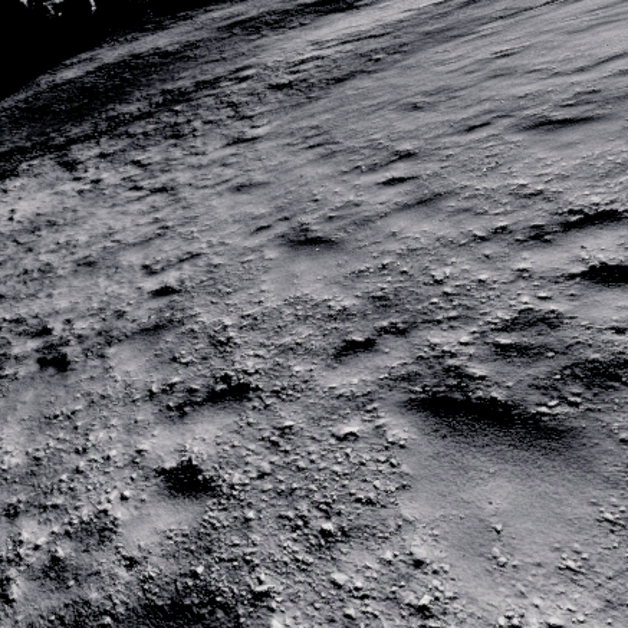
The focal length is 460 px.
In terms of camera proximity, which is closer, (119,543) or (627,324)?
(119,543)

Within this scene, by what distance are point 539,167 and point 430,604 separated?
5748 millimetres

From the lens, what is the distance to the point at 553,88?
29.0ft

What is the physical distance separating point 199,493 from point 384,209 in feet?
16.2

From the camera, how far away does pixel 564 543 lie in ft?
8.36

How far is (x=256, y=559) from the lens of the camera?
296 centimetres

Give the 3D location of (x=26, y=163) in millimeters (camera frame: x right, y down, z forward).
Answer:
(-15957, -8241, 25079)

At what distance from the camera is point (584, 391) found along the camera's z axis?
3355 mm

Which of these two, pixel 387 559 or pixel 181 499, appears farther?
pixel 181 499

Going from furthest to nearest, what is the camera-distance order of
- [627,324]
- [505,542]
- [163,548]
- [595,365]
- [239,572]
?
[627,324], [595,365], [163,548], [239,572], [505,542]

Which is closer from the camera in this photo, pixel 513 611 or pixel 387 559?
pixel 513 611

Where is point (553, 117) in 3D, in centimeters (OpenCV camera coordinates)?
(362, -295, 774)

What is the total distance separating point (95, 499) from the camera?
388 cm

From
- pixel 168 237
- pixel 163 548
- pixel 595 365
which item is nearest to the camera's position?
pixel 163 548

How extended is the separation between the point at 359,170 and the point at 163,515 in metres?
7.03

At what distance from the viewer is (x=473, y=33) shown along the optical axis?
15.8m

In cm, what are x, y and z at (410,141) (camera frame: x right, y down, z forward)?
(174, -315, 913)

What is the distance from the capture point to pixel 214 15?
45639 mm

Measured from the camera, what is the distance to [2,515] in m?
4.08

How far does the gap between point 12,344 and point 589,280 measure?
8.33m

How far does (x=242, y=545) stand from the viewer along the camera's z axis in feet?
10.1

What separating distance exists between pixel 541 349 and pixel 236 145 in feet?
41.2

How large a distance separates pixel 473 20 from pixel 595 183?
14.8 meters
